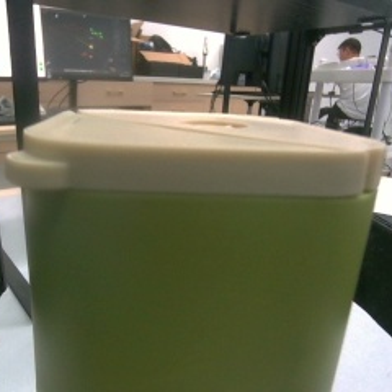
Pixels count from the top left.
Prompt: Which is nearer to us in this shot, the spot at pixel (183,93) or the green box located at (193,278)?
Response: green box located at (193,278)

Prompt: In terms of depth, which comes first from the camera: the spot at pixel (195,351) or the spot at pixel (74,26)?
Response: spot at pixel (195,351)

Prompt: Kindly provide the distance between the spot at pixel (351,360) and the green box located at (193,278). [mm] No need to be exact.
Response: 186

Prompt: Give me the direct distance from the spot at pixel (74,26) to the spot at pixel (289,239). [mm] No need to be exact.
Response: 1792

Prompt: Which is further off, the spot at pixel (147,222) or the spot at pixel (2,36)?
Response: spot at pixel (2,36)

